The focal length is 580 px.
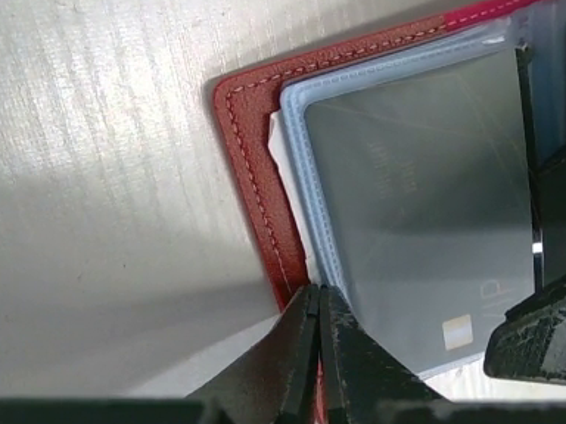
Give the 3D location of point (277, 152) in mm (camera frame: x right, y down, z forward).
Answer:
(-1, -14, 137)

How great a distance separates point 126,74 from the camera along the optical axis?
0.398 ft

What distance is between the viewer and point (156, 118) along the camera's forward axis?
0.126m

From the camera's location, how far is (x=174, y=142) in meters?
0.129

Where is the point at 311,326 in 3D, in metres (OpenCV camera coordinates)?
(0.006, 0.023, 0.113)

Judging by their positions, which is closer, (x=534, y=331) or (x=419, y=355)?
(x=534, y=331)

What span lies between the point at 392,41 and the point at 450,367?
0.300ft

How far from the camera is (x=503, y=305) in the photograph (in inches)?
6.20

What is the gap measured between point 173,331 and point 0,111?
59mm

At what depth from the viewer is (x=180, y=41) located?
12.6 cm

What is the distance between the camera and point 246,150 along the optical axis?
5.32 inches

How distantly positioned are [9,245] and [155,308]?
0.033 m

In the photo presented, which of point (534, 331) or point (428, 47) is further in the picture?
point (428, 47)

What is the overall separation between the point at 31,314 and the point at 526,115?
128mm

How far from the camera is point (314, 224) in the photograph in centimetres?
14.2

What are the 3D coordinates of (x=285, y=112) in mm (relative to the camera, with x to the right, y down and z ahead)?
(1, -23, 134)

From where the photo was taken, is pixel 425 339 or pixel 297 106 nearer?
pixel 297 106

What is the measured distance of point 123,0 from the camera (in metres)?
0.119

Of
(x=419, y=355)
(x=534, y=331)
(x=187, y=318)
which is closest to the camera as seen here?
(x=534, y=331)

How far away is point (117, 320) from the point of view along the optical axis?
128 millimetres

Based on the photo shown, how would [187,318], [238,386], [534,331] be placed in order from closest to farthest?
[238,386] → [534,331] → [187,318]

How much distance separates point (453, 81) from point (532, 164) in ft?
0.108

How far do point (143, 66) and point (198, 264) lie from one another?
45mm
